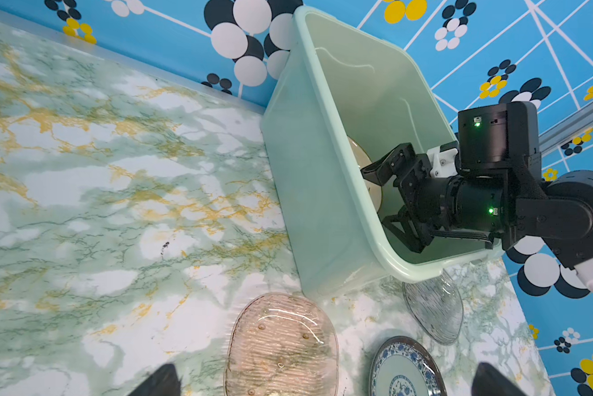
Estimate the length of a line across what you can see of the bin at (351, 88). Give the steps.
Physical span ≈ 28.8 cm
Edges: (271, 167), (446, 121)
Apparent span = √((446 - 271)² + (167 - 121)²) = 181 px
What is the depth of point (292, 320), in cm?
40.0
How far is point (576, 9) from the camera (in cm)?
50.8
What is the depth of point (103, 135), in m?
0.375
